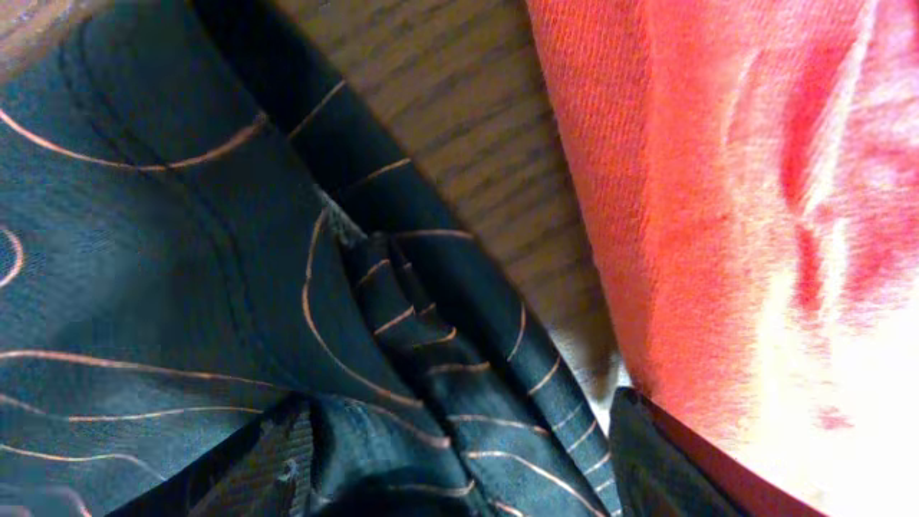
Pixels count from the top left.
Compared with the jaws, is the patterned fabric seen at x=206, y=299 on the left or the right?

left

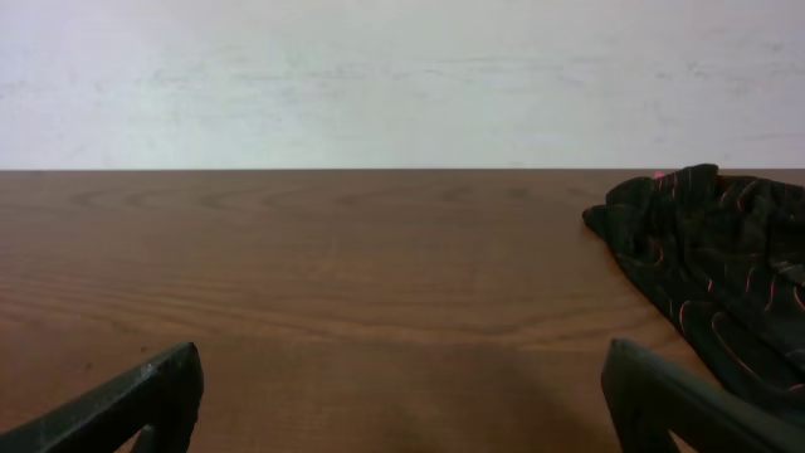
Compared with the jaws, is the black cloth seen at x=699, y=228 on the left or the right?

right

